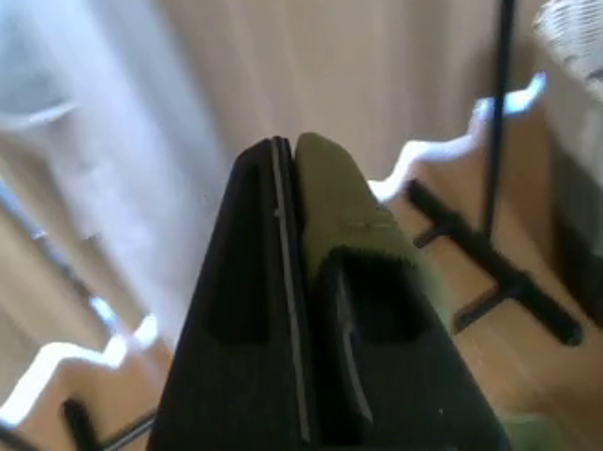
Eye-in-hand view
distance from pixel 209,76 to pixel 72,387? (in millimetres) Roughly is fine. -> around 631 mm
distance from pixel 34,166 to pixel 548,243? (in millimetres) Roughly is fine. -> around 842 mm
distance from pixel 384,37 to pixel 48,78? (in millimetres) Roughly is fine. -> around 809 mm
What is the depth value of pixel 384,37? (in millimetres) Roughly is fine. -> around 978 mm
